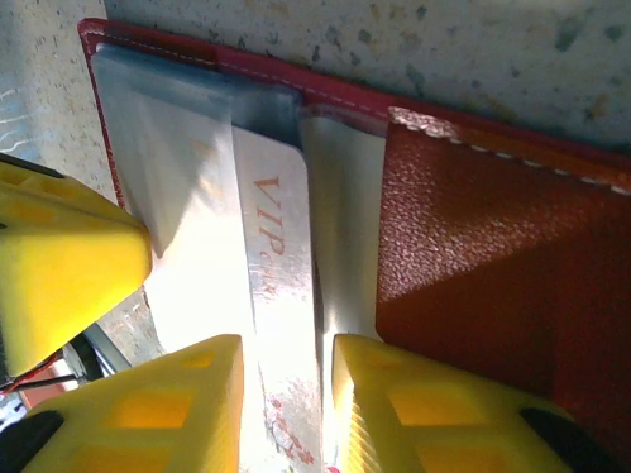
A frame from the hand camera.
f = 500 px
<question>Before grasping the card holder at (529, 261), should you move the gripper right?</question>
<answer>Yes.</answer>
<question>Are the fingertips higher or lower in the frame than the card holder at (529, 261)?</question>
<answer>Lower.</answer>
